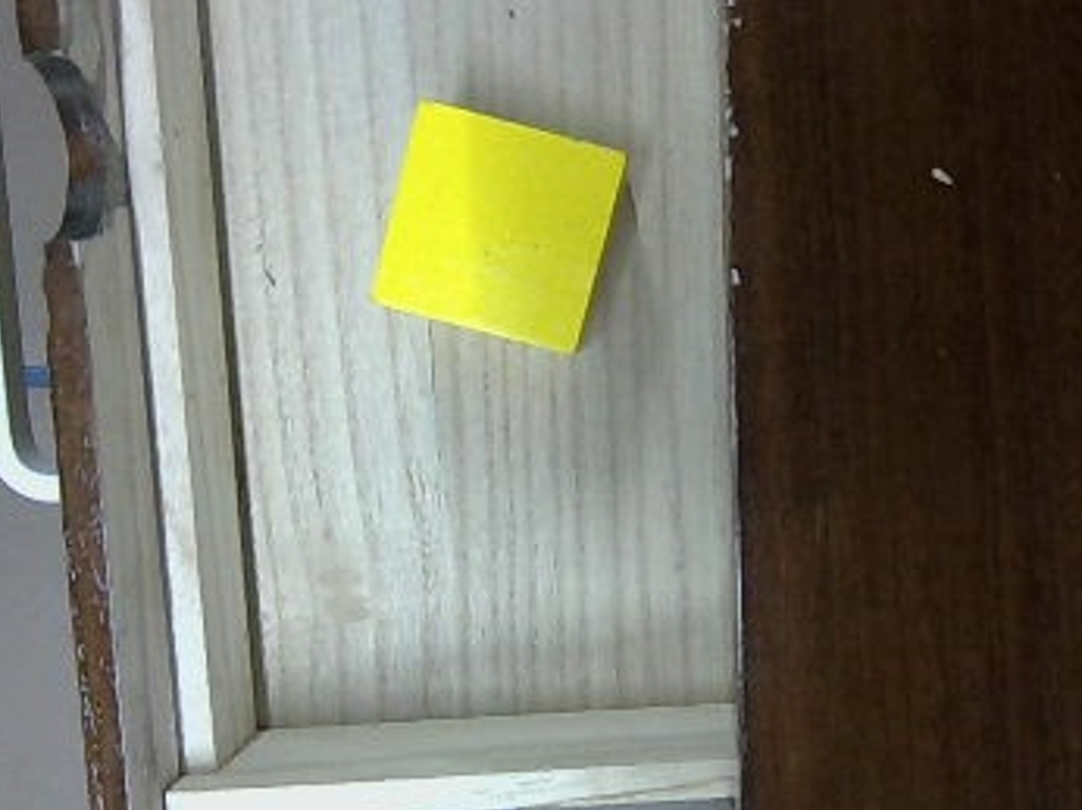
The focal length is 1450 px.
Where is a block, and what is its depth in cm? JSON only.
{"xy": [498, 226], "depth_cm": 34.3}
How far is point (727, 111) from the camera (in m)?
0.30
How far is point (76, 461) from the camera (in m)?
0.32
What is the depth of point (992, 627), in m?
0.32
